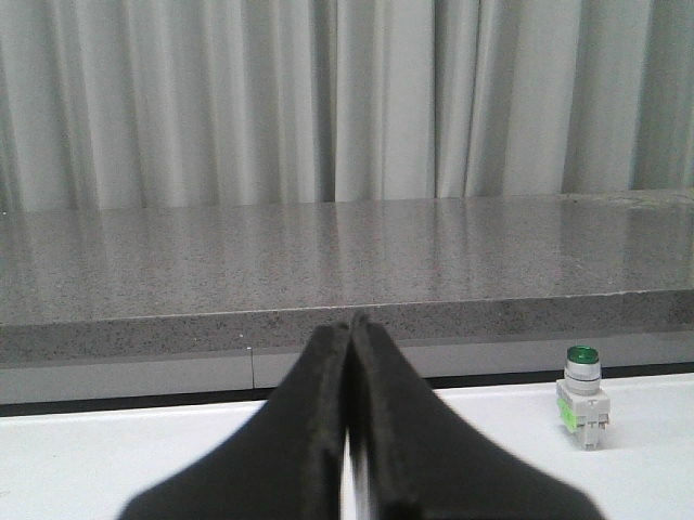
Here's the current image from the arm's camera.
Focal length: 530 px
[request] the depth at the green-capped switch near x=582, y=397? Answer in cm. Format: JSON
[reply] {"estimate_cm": 43.9}
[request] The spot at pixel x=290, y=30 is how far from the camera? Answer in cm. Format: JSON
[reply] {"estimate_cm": 107.4}
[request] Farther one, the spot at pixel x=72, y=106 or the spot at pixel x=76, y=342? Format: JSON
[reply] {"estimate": "spot at pixel x=72, y=106"}
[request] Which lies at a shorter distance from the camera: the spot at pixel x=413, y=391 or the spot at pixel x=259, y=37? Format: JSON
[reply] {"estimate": "spot at pixel x=413, y=391"}
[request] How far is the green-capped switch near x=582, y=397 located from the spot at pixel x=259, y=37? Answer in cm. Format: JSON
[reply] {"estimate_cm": 91.4}
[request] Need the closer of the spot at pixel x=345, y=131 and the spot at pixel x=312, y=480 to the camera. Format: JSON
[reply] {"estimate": "spot at pixel x=312, y=480"}
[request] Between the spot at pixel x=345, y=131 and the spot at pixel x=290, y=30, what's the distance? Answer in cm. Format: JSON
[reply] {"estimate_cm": 22.7}
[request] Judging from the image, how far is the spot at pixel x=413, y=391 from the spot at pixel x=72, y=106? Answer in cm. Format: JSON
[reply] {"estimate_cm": 120.5}
